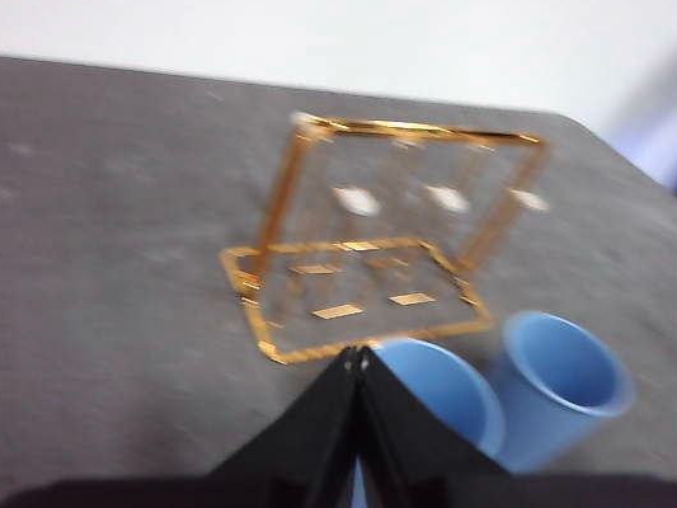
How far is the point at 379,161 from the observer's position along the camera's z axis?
74.4 centimetres

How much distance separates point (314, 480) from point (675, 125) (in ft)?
5.09

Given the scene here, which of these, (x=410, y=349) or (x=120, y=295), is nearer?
(x=410, y=349)

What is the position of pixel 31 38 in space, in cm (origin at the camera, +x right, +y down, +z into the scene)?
(-34.6, -24.3, 66.2)

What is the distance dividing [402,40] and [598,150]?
1.461 ft

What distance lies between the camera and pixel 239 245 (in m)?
0.53

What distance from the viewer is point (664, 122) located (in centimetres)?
133.7

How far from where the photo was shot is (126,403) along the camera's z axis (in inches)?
14.89

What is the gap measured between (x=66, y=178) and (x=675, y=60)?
1.21 meters

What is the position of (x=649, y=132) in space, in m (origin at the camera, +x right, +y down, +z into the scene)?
(0.732, -0.286, 1.341)

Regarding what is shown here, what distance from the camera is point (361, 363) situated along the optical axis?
12.0 centimetres

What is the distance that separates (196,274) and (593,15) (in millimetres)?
893

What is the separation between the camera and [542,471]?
1.437 ft

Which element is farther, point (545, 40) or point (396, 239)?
point (545, 40)

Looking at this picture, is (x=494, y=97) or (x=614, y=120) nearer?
(x=494, y=97)

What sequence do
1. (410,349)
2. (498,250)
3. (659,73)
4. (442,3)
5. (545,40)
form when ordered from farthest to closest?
1. (659,73)
2. (545,40)
3. (442,3)
4. (498,250)
5. (410,349)

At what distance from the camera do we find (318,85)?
871 mm

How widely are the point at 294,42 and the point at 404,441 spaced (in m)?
0.79

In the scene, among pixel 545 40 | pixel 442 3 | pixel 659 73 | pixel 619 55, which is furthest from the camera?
pixel 659 73

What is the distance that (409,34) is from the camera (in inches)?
34.62

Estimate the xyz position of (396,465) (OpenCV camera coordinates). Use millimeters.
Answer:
(8, 30, 82)

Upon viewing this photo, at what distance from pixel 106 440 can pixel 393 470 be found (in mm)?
321

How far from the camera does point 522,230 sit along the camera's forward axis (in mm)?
729
